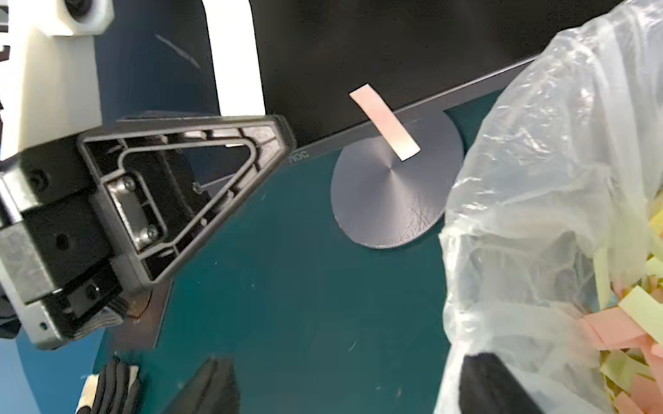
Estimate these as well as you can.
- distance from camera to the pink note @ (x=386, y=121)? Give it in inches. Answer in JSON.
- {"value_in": 14.1}
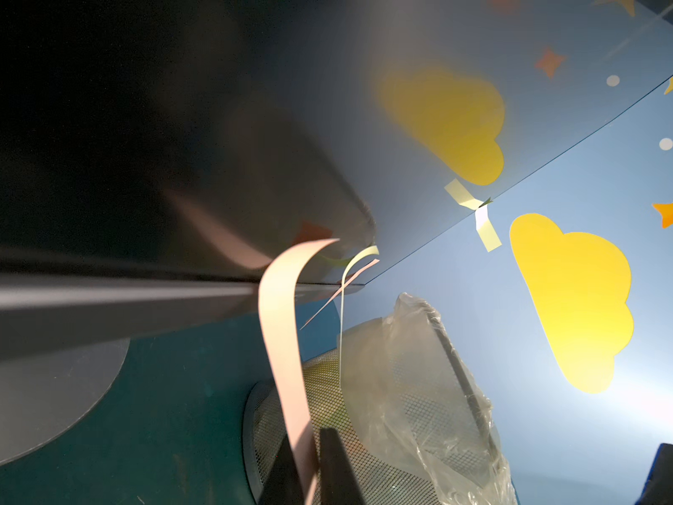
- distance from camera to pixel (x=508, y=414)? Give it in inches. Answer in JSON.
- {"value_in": 24.0}
